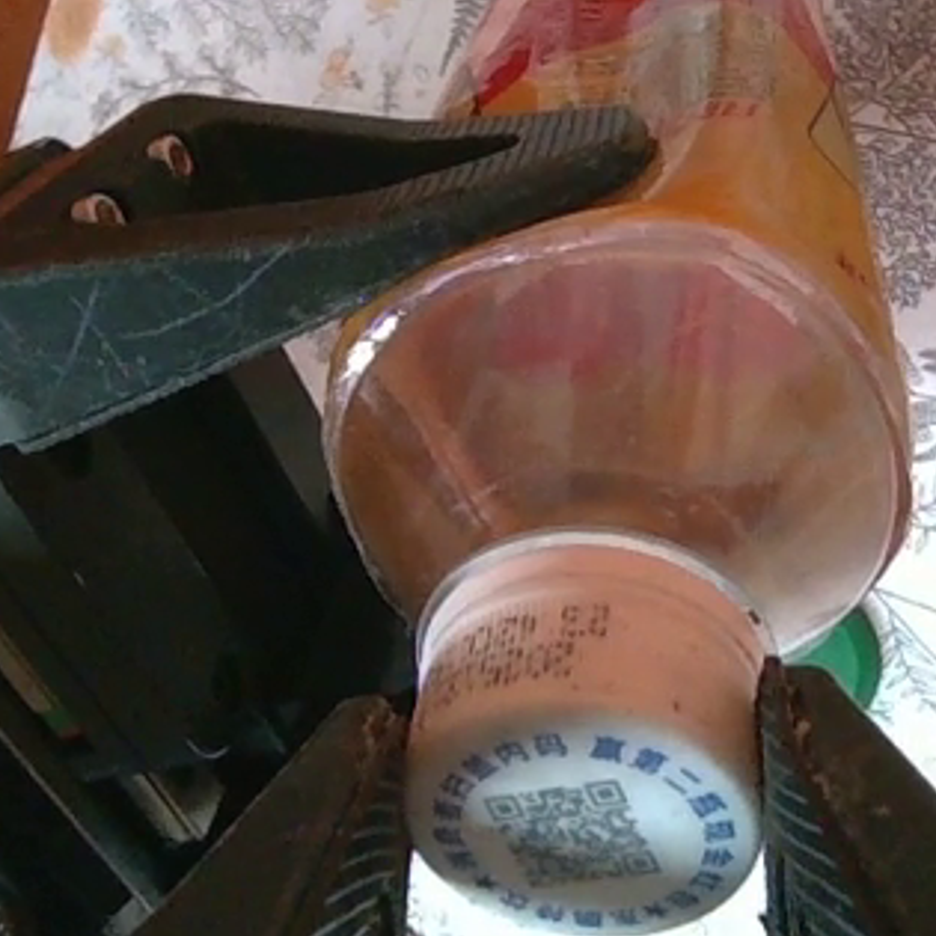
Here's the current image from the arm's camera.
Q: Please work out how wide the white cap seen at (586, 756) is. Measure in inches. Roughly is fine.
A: Around 1in.
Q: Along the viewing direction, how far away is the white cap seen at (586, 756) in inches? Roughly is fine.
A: Around 3in.
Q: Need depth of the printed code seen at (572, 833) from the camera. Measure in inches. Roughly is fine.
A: Around 4in.
